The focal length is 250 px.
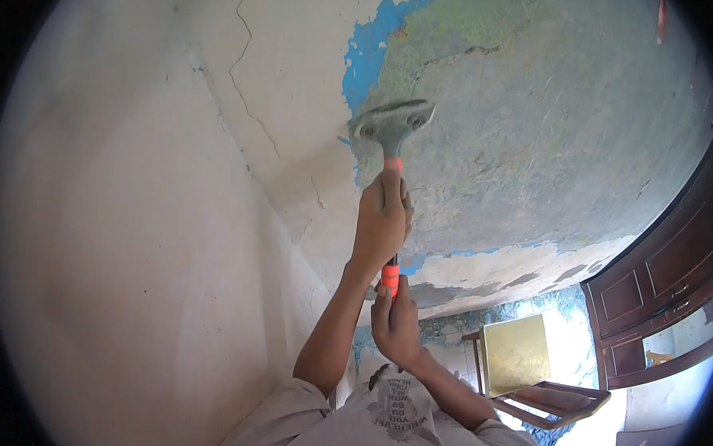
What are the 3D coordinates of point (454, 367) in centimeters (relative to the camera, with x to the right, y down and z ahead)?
(60.6, 90.4, 125.7)

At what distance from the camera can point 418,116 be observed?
0.876 feet

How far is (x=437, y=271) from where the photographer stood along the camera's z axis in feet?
2.48

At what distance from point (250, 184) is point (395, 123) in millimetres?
245

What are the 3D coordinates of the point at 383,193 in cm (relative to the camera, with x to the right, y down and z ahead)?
(3.1, -3.4, 28.3)

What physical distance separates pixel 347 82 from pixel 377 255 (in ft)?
0.68

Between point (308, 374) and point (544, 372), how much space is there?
1.28 m

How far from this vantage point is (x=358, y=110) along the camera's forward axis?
0.973 ft

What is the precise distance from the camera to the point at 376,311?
1.053 ft

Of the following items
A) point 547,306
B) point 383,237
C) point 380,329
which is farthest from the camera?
point 547,306

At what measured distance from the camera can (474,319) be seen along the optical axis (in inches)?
55.49

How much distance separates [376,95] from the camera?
10.86 inches

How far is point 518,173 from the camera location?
386mm

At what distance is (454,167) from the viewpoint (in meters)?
0.38

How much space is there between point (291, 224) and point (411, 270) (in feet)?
1.33

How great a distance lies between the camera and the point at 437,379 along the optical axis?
30.5 centimetres

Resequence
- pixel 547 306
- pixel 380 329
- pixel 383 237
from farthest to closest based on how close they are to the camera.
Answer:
pixel 547 306
pixel 380 329
pixel 383 237

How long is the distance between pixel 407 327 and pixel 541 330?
3.950 feet

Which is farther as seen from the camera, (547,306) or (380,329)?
(547,306)

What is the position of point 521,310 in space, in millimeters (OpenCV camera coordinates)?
(1189, 630, 1404)

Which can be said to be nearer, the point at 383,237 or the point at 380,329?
the point at 383,237

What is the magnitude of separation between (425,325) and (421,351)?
125.5 cm
